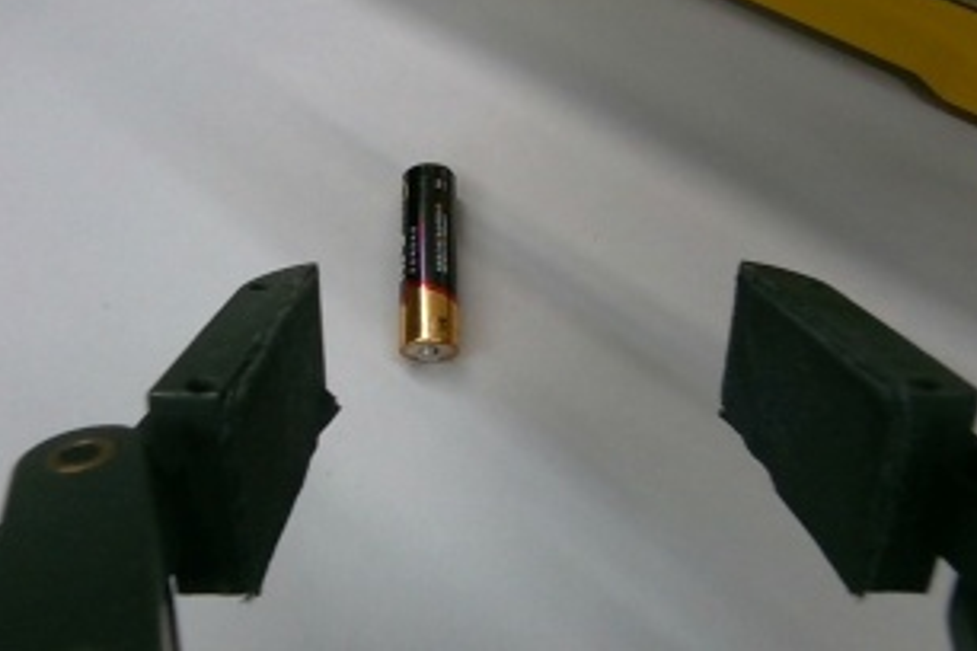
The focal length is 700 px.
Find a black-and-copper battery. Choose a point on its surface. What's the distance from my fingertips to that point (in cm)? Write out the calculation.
Where the fingertips would meet: pixel (523, 308), depth ~ 11.2 cm
Black-and-copper battery: pixel (429, 307), depth ~ 15.9 cm
Ahead = object depth - fingertip depth = 15.9 - 11.2 = 4.7 cm
Right of the fingertips ~ -1.8 cm
Down from the fingertips ~ 0.3 cm
Total distance = sqrt(ahead**2 + right**2 + down**2) = sqrt(4.7**2 + (-1.8)**2 + 0.3**2) = 5.0 cm
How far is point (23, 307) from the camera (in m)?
0.181
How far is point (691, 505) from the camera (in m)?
0.145
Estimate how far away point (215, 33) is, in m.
0.222
